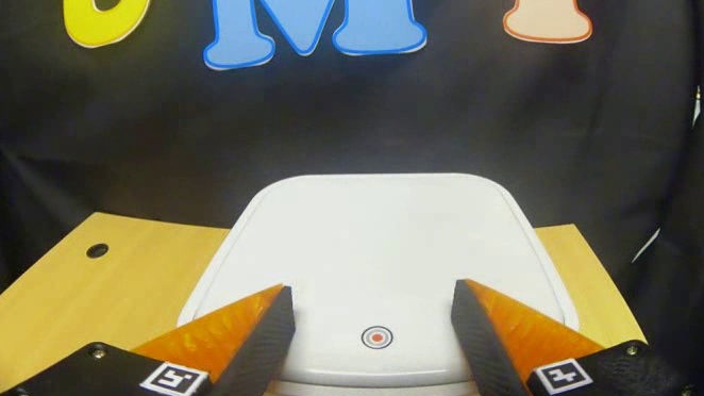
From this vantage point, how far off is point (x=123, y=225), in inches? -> Roughly 24.8 in.
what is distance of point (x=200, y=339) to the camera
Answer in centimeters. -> Close to 10.4 cm.
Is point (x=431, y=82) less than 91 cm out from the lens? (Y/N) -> Y
